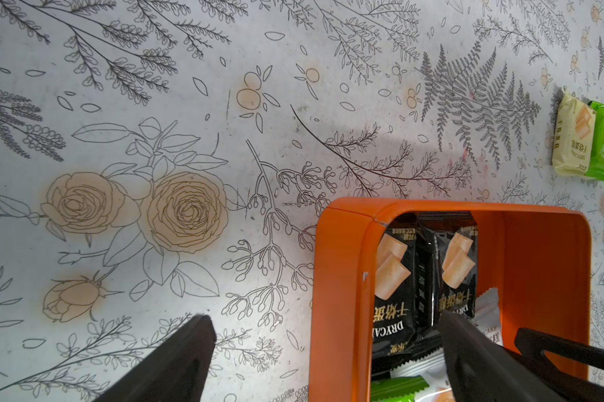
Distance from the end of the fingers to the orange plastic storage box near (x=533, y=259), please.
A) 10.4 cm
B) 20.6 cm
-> B
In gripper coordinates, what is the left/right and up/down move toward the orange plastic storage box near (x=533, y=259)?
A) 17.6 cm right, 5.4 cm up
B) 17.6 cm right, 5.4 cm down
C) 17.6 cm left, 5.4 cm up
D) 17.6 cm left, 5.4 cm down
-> B
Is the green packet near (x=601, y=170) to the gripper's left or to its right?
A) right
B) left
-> A
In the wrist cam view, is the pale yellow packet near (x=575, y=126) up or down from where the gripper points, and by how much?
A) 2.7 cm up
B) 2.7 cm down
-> A
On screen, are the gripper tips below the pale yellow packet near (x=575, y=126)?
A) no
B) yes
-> B
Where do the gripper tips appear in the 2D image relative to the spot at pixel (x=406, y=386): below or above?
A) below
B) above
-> B
